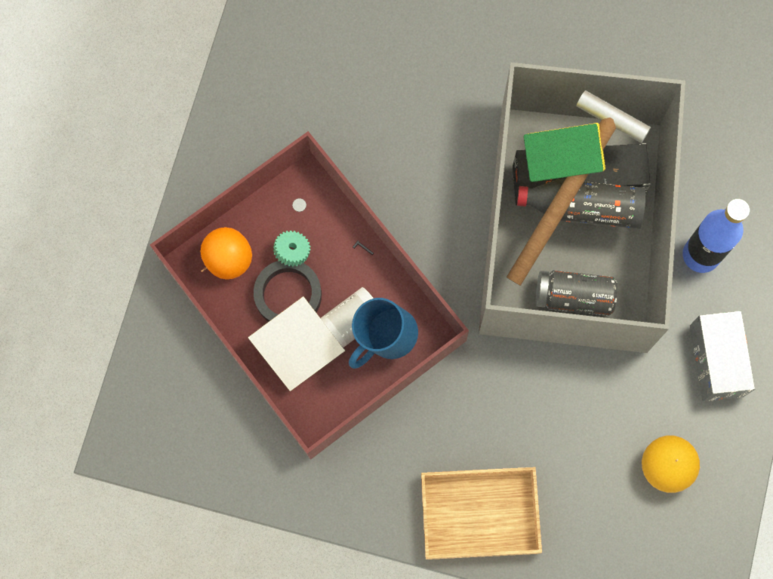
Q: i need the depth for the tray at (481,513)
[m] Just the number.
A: 1.98
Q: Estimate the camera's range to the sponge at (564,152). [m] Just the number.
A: 1.94
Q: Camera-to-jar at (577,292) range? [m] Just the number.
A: 2.00
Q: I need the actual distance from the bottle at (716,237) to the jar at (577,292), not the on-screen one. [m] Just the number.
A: 0.22
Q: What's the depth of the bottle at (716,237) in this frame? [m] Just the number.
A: 1.92
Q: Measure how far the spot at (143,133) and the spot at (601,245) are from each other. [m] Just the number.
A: 1.40
